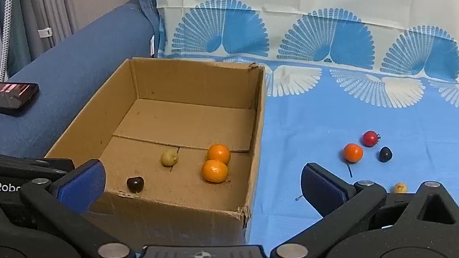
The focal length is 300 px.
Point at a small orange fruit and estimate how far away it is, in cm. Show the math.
Position in the image: (214, 170)
Opposite edges: (201, 171), (228, 171)
Size in the image = 228 - 201 = 27 px
True size ≈ 4.1 cm
Depth = focal length * true size / size in the image = 300 * 4.1 / 27 = 45.6 cm
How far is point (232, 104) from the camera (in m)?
0.63
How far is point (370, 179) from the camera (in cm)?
46.7
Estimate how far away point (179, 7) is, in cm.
82.1
